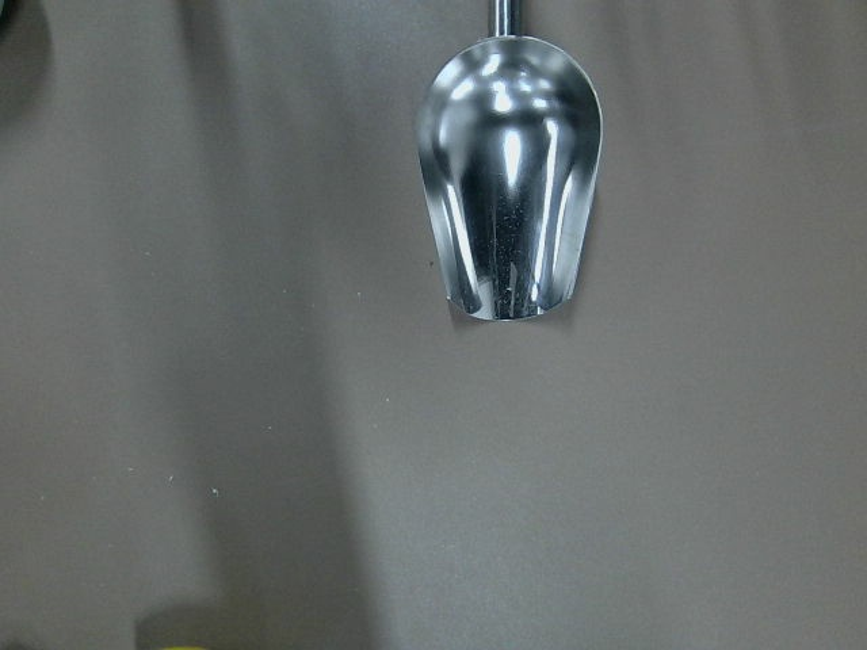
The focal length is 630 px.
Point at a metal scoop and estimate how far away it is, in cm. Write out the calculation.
Position in the image: (510, 115)
Opposite edges: (420, 159), (598, 159)
Span in the image = 598 - 420 = 178 px
Physical span ≈ 9.3 cm
Depth = focal length · physical span / span in the image = 630 · 9.3 / 178 = 32.9 cm
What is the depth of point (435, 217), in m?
0.341
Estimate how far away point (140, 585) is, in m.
0.363
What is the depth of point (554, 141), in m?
0.325
